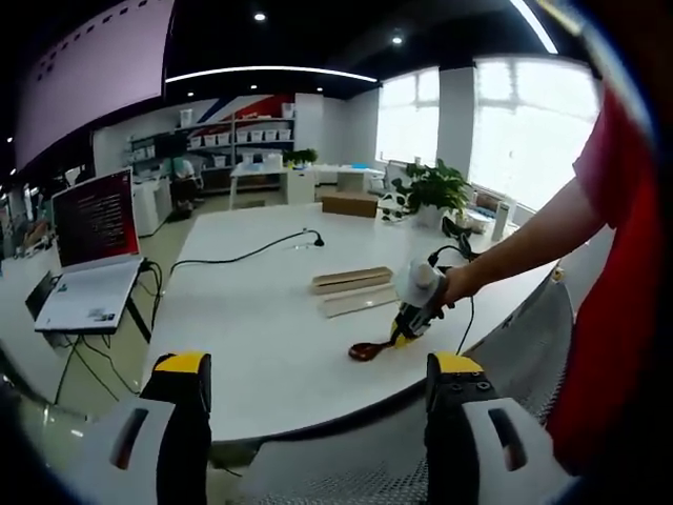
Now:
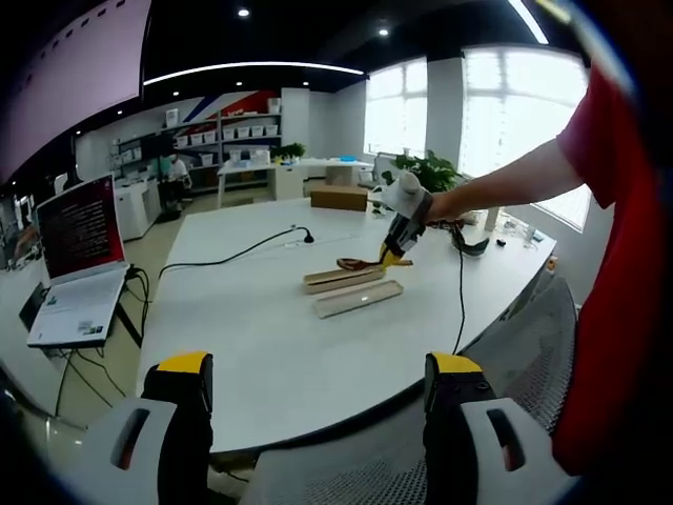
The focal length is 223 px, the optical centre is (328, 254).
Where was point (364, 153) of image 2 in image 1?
[375, 160]
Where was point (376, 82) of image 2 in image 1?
[389, 90]
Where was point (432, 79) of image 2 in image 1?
[444, 88]
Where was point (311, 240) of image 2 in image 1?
[322, 243]
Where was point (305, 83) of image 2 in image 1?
[319, 89]
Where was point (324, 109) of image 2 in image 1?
[337, 116]
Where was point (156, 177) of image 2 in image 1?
[168, 176]
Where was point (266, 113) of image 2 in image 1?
[280, 117]
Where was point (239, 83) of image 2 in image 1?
[253, 86]
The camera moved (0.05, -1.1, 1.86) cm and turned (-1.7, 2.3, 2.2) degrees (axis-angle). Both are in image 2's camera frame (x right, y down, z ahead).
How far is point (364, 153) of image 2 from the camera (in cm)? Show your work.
Same point in image 1: (375, 160)
Lens distortion: too large to triangulate
Estimated depth: about 461.4 cm
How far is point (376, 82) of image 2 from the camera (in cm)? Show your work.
Same point in image 1: (389, 90)
Lens distortion: too large to triangulate
Estimated depth: about 362.3 cm
